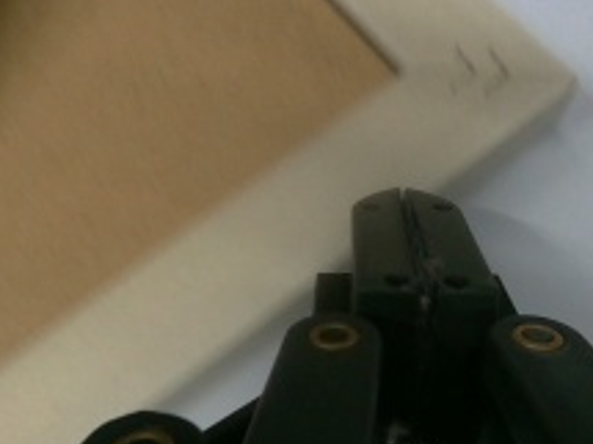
Q1. Quick one: depth of the rail at x=310, y=216? No need to be exact. Say it as you would aloud.
A1. thirteen centimetres

Q2. Need depth of the spot at x=417, y=133 from the camera. No need to be exact. Say it as you would aloud.
A2. fourteen centimetres

Q3. Find the depth of the spot at x=266, y=48. No need to be exact. Say it as you would aloud.
A3. sixteen centimetres

Q4. Is the spot at x=100, y=128 less than 8 centimetres out from the lens? Return a boolean.
A4. false

